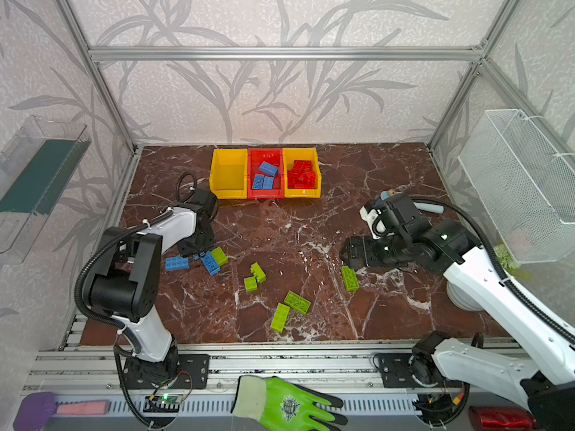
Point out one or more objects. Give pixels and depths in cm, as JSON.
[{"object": "green lego brick", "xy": [256, 270], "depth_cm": 88.7}, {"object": "small green lego brick", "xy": [250, 284], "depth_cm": 87.4}, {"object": "green lego brick", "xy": [293, 299], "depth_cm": 84.1}, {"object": "green lego brick", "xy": [280, 315], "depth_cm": 81.7}]
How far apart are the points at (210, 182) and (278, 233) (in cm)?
27.5
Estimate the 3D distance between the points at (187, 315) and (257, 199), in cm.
40.8
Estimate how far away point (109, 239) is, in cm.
50.1
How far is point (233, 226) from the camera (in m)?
1.01
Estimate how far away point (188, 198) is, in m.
0.81
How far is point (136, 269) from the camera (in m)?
0.48
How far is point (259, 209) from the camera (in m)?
1.05
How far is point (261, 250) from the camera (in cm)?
95.4
